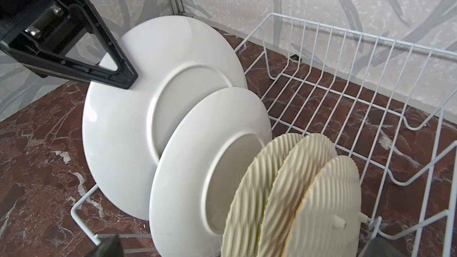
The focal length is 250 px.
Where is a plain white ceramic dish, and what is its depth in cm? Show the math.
Position in the image: (182, 57)
Endpoints: (95, 181), (209, 26)
Size in the image = √((209 - 95)² + (181 - 26)²) = 192 px
True size ≈ 17.5 cm
Depth = focal length × true size / size in the image = 250 × 17.5 / 192 = 22.8 cm
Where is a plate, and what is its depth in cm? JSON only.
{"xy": [313, 152], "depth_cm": 24.8}
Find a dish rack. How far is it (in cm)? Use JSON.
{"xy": [350, 85], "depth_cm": 51.0}
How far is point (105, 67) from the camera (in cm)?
20.3
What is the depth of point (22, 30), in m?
0.164
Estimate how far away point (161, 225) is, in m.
0.215
